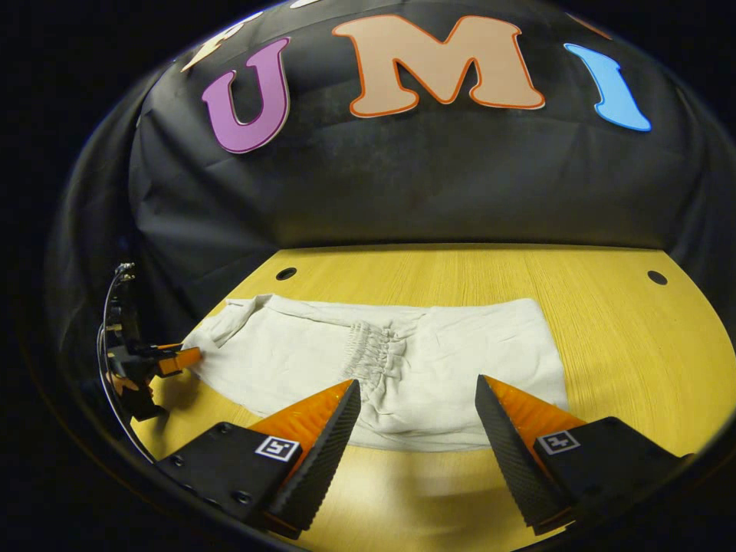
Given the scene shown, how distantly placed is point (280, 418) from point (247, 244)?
69.6cm

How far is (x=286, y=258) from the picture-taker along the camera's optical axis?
2.440 ft

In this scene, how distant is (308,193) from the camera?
52.1 cm

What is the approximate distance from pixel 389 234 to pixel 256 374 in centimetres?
42.5

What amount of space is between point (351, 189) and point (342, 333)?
1.086ft

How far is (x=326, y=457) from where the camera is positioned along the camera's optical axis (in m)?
0.076

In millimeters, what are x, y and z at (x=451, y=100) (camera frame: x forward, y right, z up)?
(305, 125, 353)

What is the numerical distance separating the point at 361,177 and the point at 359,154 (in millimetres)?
56

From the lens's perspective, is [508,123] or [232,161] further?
[232,161]

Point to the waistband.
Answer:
[369,353]

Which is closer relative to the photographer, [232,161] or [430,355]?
[430,355]

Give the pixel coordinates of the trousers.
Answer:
[458,360]

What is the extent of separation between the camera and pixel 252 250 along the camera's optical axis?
0.697m

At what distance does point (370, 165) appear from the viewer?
440 millimetres

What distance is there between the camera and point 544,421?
0.069 metres

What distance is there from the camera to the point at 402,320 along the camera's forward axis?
1.106 feet

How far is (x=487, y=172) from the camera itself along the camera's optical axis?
38.4cm

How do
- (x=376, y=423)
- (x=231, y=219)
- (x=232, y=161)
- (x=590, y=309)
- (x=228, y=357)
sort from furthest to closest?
(x=231, y=219)
(x=232, y=161)
(x=228, y=357)
(x=590, y=309)
(x=376, y=423)

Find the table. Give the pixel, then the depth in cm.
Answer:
(611, 323), 22.2 cm

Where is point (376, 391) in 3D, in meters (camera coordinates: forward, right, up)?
(0.232, 0.004, -0.137)
